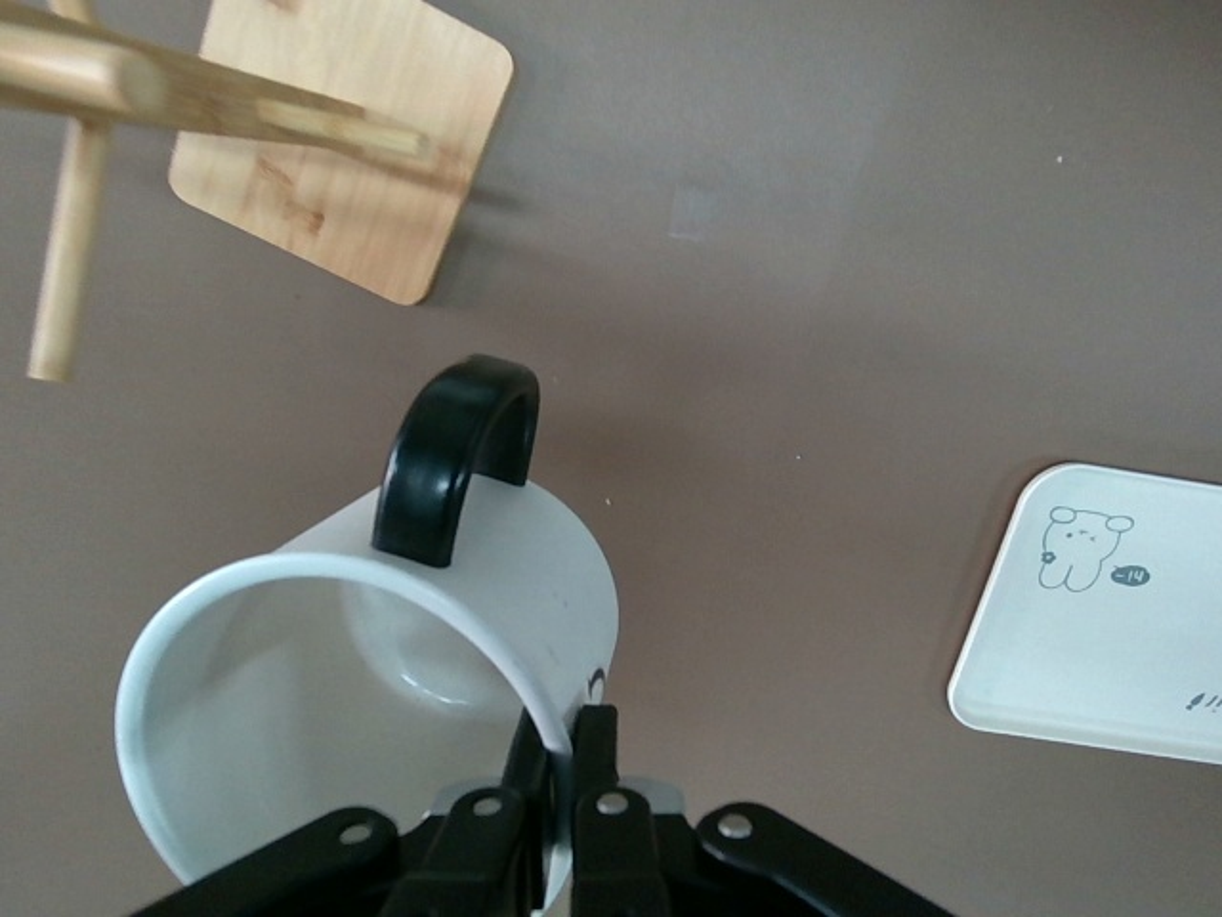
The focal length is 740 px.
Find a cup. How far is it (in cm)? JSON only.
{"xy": [337, 669], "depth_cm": 21.1}
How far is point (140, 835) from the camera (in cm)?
62.1
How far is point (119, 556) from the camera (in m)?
0.528
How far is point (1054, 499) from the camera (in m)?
0.499
